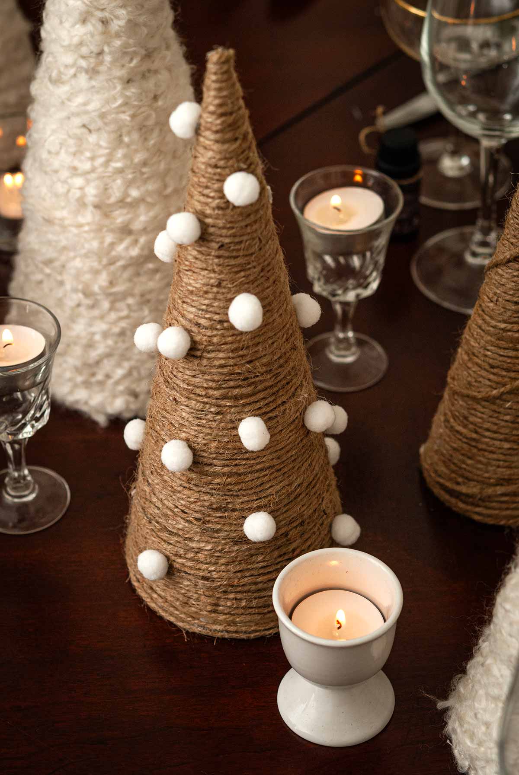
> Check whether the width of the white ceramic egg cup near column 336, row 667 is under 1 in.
no
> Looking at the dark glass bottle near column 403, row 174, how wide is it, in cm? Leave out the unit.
2.4
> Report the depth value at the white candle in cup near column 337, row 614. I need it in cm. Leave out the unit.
60.5
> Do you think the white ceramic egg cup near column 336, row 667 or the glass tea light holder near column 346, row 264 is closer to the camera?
white ceramic egg cup
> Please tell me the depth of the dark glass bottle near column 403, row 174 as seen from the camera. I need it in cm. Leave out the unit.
83.3
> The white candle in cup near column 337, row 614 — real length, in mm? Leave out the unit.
36
